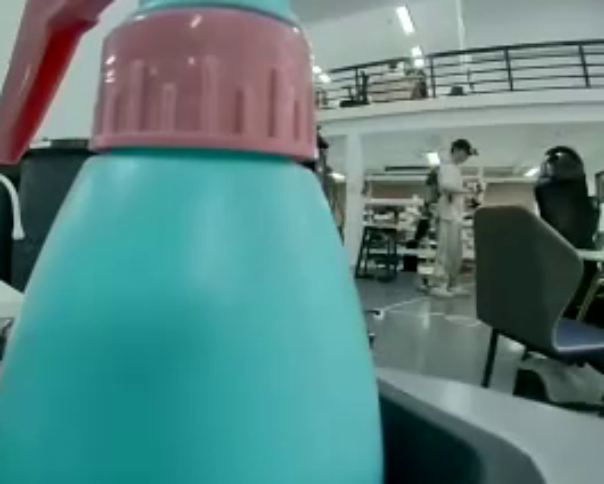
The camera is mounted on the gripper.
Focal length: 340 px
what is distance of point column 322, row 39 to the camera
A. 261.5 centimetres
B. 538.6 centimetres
B. 538.6 centimetres
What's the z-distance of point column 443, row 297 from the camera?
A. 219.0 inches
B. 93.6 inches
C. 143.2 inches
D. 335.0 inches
C. 143.2 inches
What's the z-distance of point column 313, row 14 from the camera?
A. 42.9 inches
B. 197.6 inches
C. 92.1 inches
B. 197.6 inches
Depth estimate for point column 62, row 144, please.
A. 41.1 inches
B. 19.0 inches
A. 41.1 inches
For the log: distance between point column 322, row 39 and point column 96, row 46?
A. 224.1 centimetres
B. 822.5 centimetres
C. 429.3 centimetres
C. 429.3 centimetres
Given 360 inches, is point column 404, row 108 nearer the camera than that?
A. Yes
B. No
A. Yes
